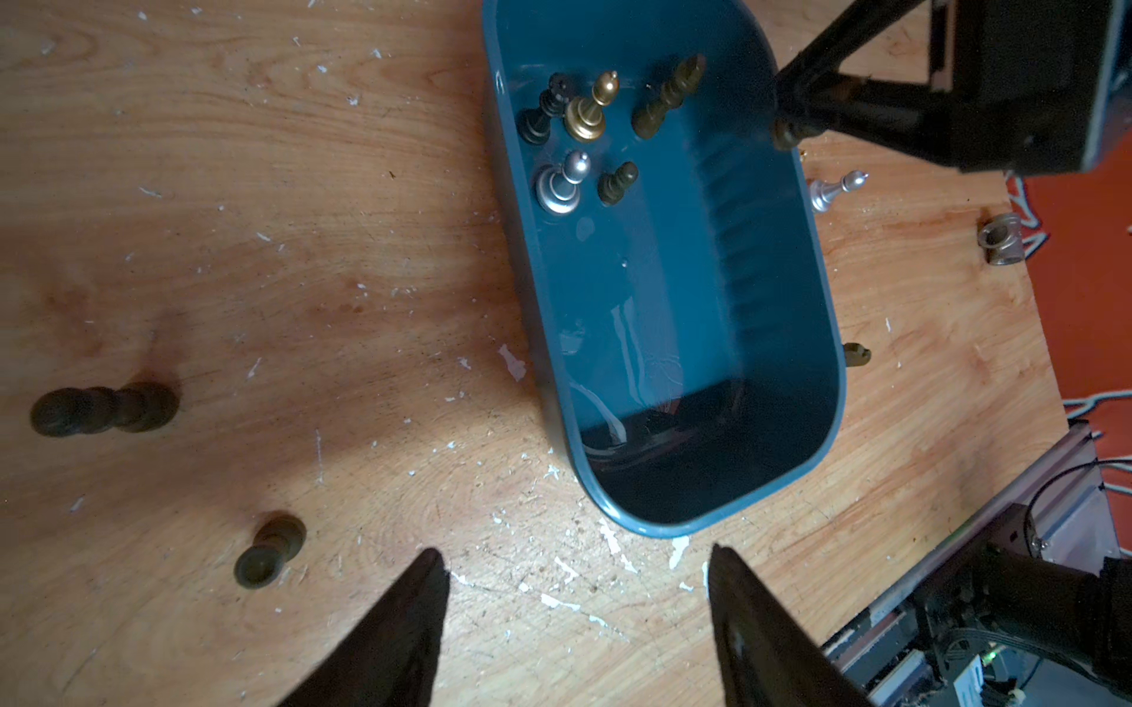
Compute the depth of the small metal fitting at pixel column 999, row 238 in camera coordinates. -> The small metal fitting at pixel column 999, row 238 sits about 41.5 centimetres away.
